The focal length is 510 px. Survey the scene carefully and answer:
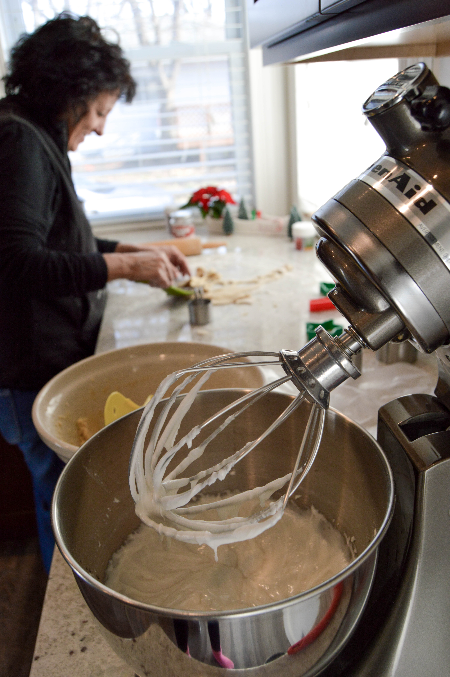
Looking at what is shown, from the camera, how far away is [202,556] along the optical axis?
51cm

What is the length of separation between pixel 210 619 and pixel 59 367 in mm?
946

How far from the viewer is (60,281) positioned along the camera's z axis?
3.44 ft

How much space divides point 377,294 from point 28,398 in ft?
3.31

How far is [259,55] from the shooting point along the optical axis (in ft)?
6.70

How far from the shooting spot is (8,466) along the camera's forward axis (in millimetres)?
1574

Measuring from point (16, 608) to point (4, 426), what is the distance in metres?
0.68

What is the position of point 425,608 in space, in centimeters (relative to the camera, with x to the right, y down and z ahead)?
(14, 19, 36)

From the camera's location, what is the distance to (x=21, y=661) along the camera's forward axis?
1.32 metres

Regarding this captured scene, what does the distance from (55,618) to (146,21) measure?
214 cm

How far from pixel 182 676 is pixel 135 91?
53.8 inches

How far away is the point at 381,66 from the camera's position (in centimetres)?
121

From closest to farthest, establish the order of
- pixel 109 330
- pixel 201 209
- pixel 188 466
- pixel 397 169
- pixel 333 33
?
pixel 397 169 → pixel 333 33 → pixel 188 466 → pixel 109 330 → pixel 201 209

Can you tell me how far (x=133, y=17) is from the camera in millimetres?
1984

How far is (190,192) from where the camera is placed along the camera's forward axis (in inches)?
89.1

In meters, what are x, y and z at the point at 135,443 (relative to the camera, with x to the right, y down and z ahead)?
(-0.07, 0.08, 0.40)

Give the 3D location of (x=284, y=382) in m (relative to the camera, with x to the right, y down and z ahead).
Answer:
(0.04, 0.03, 0.38)

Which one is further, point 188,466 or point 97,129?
point 97,129

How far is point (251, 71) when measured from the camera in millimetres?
2051

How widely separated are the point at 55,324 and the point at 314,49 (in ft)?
2.72

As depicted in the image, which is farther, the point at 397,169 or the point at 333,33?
the point at 333,33

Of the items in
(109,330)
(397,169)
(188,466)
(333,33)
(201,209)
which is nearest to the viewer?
(397,169)
